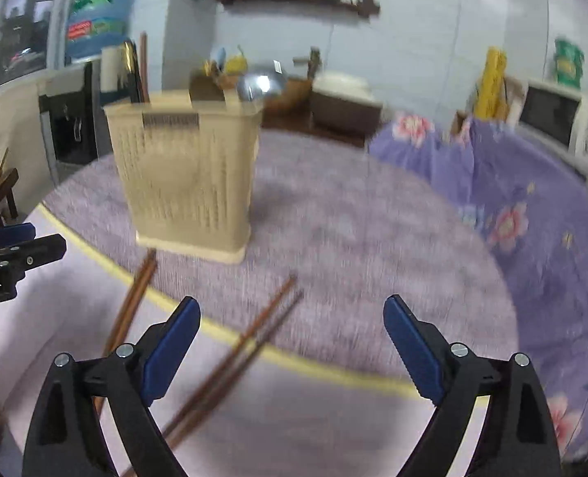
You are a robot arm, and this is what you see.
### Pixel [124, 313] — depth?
Roughly 179 mm.

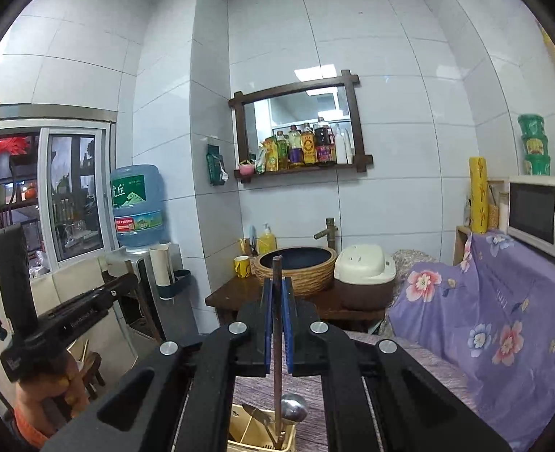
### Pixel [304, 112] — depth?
Roughly 1139 mm.

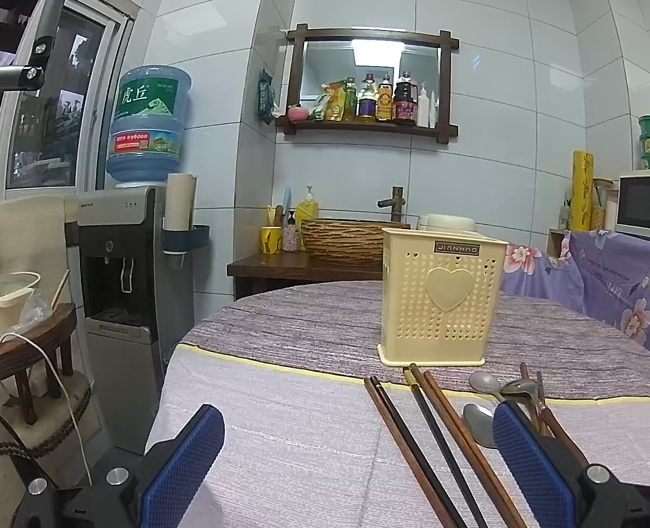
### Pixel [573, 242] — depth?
Roughly 1088 mm.

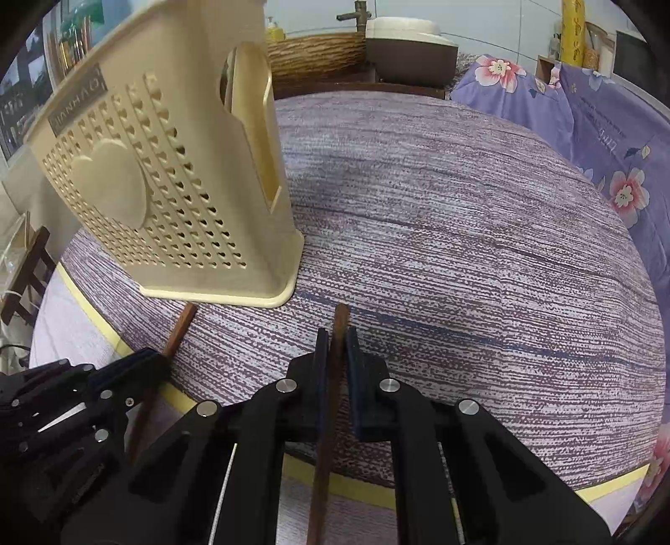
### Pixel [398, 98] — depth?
Roughly 386 mm.

